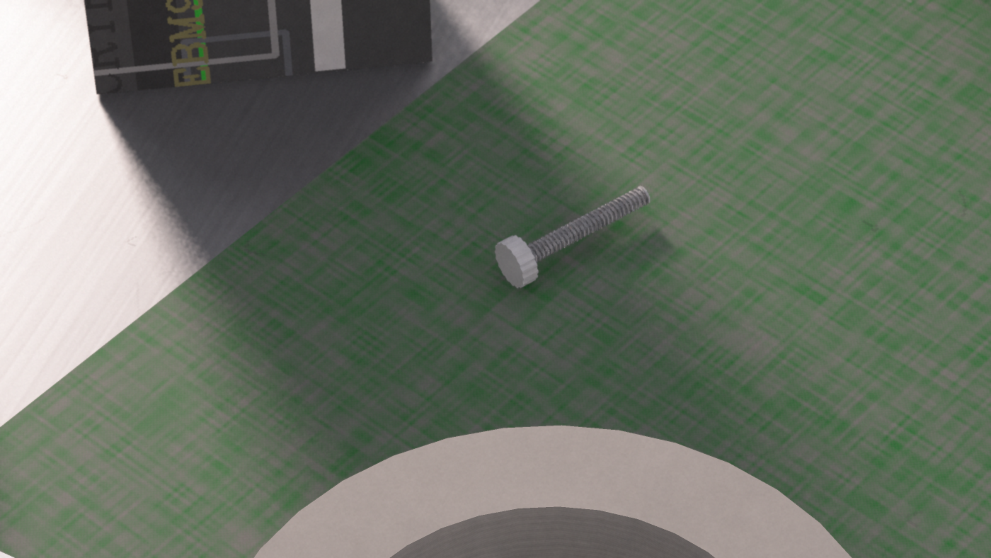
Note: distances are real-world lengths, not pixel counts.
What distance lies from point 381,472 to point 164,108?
0.154 m

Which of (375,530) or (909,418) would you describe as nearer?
(375,530)

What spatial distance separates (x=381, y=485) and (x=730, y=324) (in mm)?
112

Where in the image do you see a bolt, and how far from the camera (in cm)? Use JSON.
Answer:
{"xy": [526, 256], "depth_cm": 68.9}

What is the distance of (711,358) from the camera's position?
682mm

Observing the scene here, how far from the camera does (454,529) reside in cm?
59.4

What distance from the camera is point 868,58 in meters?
0.737

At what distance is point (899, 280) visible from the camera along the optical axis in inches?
27.36

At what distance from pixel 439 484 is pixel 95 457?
94 millimetres

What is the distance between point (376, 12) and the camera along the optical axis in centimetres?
72.7

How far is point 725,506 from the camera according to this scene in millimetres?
595

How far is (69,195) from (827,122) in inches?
5.95

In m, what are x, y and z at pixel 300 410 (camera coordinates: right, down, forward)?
(-0.036, 0.024, 0.675)

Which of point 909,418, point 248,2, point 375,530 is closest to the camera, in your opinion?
point 375,530

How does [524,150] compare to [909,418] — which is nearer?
[909,418]

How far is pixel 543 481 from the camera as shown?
1.966 feet

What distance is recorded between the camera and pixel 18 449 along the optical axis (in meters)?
0.669

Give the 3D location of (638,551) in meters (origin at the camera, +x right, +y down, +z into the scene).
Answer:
(0.024, 0.045, 0.600)
